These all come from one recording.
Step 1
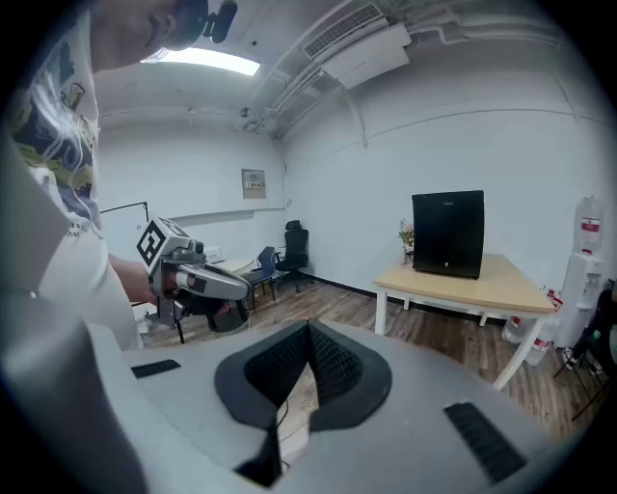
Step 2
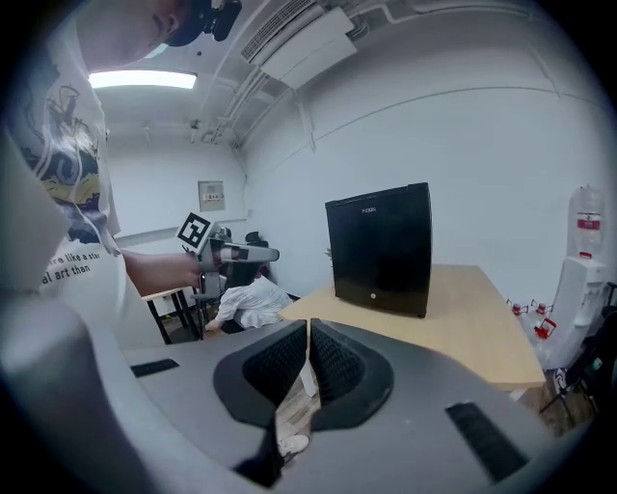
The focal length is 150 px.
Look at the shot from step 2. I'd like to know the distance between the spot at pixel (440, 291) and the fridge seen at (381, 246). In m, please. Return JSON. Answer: {"estimate_m": 0.49}
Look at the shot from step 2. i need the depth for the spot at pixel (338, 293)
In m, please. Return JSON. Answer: {"estimate_m": 0.69}
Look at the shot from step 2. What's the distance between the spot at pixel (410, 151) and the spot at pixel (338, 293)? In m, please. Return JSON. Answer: {"estimate_m": 1.22}
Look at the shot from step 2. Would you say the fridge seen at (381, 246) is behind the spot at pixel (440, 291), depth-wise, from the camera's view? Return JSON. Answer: {"estimate": false}
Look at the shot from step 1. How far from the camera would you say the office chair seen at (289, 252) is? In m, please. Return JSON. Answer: {"estimate_m": 2.81}
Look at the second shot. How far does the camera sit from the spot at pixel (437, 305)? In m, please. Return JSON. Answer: {"estimate_m": 0.49}
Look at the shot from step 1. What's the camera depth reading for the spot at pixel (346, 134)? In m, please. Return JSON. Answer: {"estimate_m": 1.72}
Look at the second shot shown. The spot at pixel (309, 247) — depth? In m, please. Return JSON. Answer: {"estimate_m": 1.85}
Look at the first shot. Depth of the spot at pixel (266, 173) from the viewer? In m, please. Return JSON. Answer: {"estimate_m": 2.64}
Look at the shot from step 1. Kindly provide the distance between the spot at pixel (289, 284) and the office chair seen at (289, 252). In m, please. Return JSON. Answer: {"estimate_m": 0.59}
